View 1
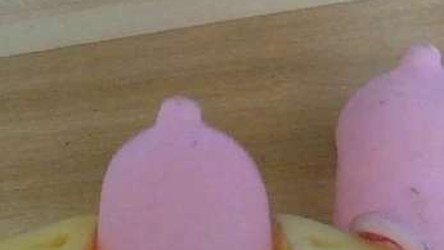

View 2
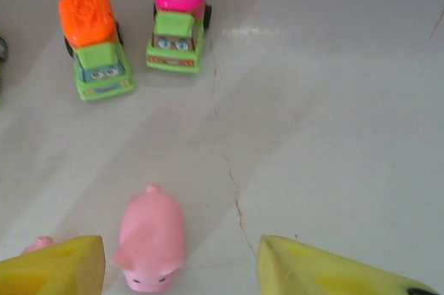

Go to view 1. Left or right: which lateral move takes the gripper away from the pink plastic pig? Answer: Left
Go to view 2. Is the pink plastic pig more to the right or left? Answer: Left
